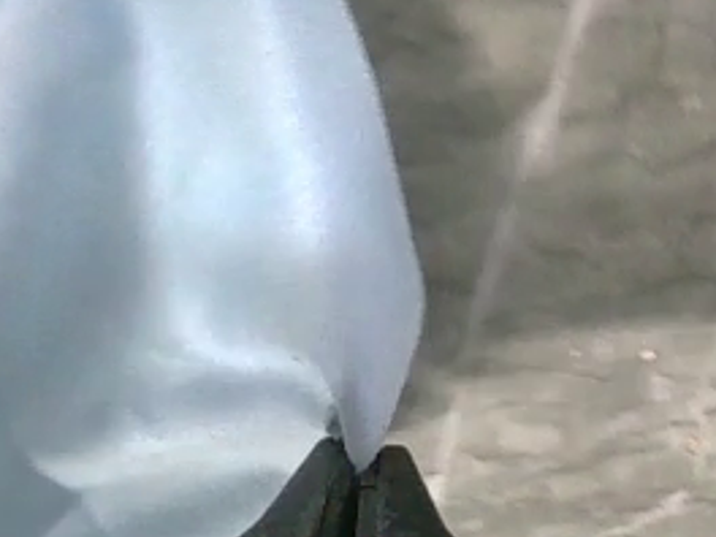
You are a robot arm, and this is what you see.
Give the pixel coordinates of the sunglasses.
no sunglasses in this image

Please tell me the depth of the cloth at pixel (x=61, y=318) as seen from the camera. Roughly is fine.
6 inches

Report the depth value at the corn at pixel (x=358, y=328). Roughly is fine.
corn not visible

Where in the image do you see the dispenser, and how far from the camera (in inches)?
not found

